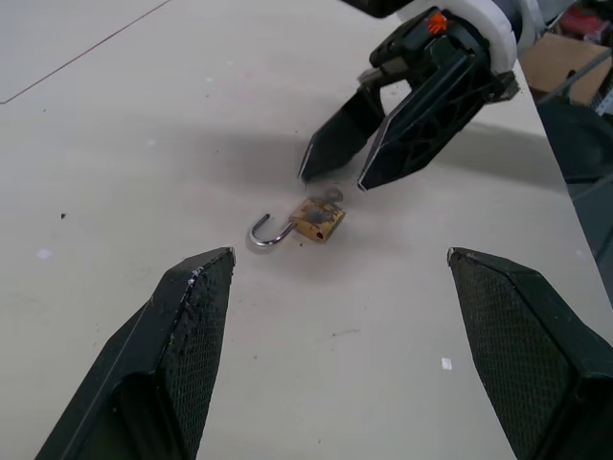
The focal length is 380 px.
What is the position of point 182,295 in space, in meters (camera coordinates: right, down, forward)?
(-0.023, 0.012, 0.071)

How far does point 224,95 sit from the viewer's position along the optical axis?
11.12 inches

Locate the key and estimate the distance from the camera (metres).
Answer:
[330, 196], 0.225 metres

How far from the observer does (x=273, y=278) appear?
0.181m

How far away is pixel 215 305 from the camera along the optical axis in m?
0.087

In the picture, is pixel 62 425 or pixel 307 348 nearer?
pixel 62 425

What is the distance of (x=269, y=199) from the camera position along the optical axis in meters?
0.216

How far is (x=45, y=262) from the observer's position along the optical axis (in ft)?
0.552

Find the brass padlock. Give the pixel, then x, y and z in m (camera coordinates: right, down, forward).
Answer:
(318,220), at (0.007, -0.006, 0.205)

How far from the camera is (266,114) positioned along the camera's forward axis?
272 mm

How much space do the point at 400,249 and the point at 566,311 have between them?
0.455 feet

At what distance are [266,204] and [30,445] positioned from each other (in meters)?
0.141

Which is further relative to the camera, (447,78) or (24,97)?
(24,97)

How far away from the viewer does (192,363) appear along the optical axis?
70 mm

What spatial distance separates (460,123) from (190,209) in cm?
13.9

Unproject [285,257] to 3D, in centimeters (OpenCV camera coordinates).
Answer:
(-1.0, 1.3, 19.1)

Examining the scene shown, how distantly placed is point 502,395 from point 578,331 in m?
0.022

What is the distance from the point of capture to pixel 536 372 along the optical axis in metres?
0.066

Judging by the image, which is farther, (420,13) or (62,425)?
(420,13)
